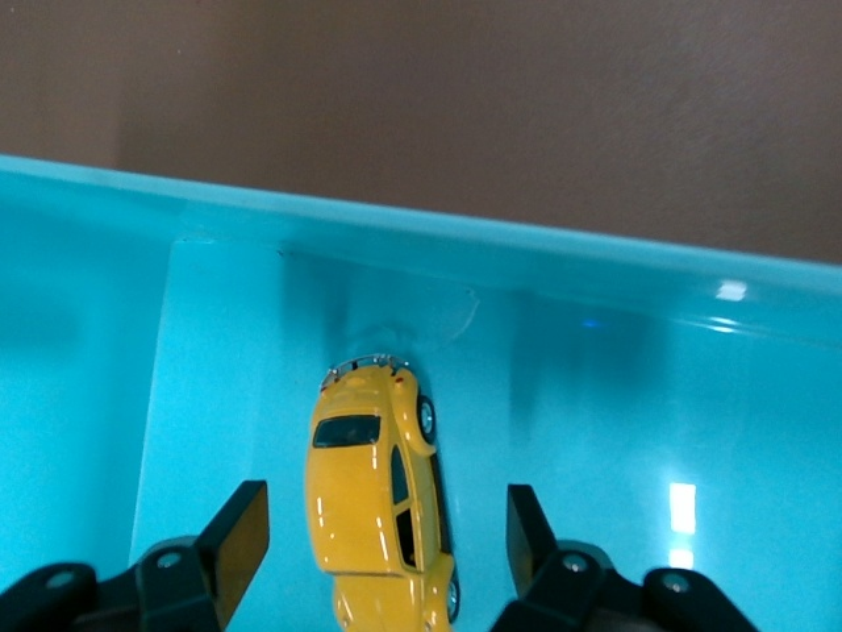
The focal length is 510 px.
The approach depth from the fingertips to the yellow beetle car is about 16mm.
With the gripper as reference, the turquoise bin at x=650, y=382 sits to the right.
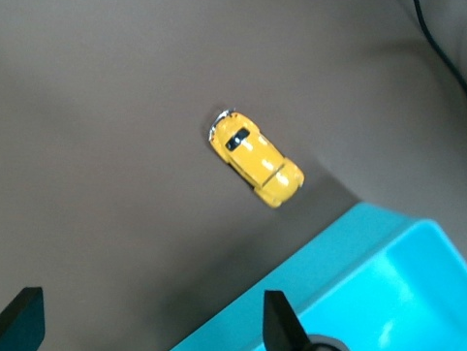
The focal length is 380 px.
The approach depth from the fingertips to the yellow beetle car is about 207mm.
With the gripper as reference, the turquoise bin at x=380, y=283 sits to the right.
